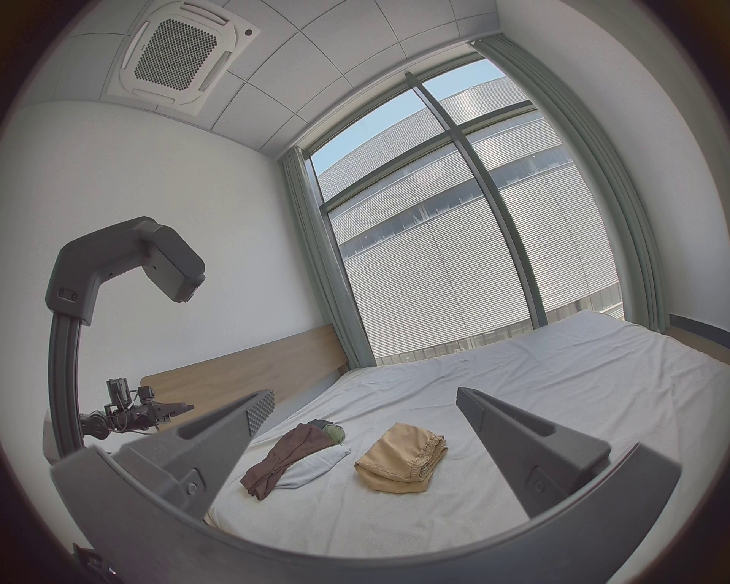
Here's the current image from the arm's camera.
Which is at less depth: the spot at column 206, row 358 or the spot at column 322, row 314? Use a full sentence. -> In this photo, of the spot at column 206, row 358 and the spot at column 322, row 314, the one closer to the camera is the spot at column 206, row 358.
Is it more than 0.3 m from the camera to the spot at column 458, row 437? Answer yes or no. -> yes
Tell me the distance from the viewpoint to the spot at column 253, row 244. Use a full sentence. -> Seen from the camera, the spot at column 253, row 244 lies at a depth of 1.44 m.
Distance, the spot at column 253, row 244 to the spot at column 281, row 331? Use a full sentence. -> The actual distance between the spot at column 253, row 244 and the spot at column 281, row 331 is close to 0.74 m.
